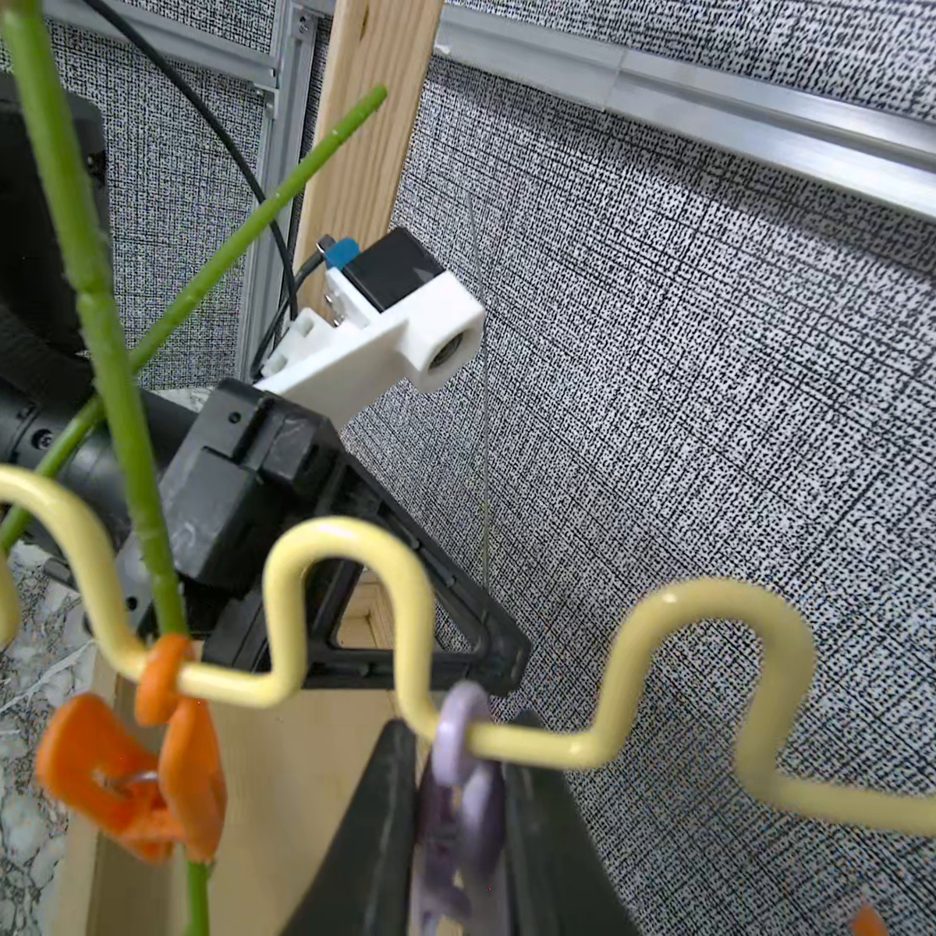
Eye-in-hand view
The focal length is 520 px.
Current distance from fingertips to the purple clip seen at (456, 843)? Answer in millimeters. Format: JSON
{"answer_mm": 14}
